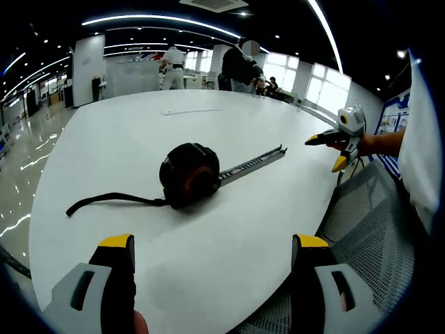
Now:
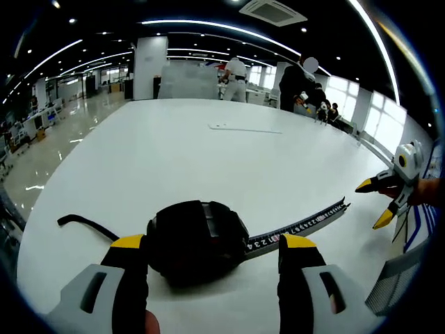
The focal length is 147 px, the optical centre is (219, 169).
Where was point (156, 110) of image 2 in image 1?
[110, 108]
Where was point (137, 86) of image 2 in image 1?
[76, 92]
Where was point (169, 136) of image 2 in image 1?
[132, 126]
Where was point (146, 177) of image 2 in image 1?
[129, 157]
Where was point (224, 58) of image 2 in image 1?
[160, 48]
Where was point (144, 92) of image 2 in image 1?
[84, 97]
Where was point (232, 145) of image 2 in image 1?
[185, 123]
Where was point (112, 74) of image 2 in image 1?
[51, 84]
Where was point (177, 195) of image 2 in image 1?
[159, 162]
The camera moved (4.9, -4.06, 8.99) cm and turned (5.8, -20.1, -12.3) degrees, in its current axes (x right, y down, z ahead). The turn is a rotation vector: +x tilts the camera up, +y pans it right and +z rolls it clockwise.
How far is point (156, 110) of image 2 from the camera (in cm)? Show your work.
In image 1: (110, 108)
Lens distortion: too large to triangulate
Depth ~ 61.6 cm
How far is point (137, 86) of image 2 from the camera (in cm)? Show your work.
In image 1: (76, 92)
Lens distortion: too large to triangulate
Depth ~ 331.1 cm
